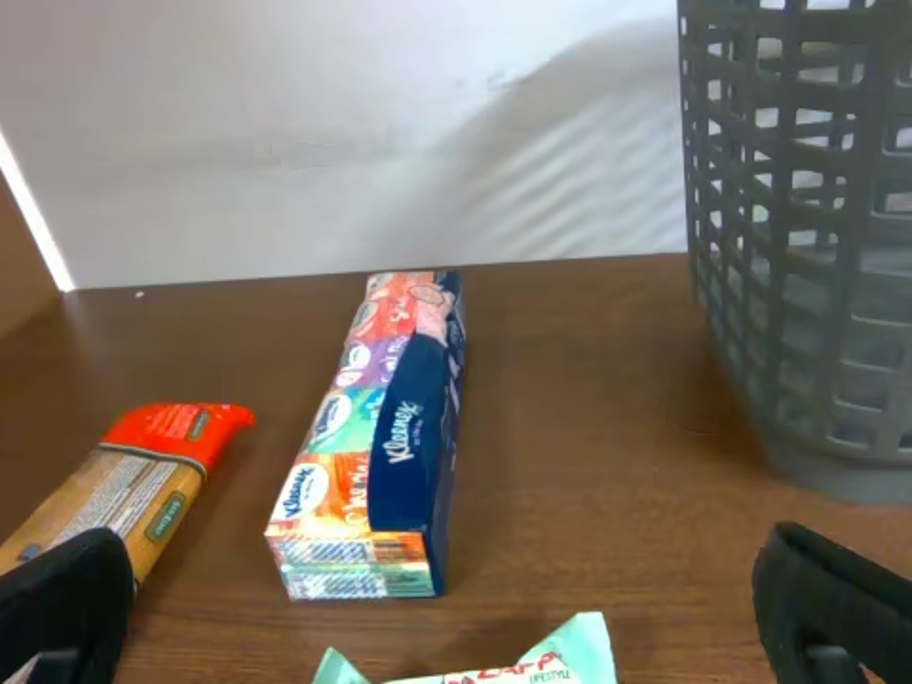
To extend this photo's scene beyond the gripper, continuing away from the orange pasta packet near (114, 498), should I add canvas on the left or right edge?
right

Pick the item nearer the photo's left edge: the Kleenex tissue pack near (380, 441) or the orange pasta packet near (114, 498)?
the orange pasta packet

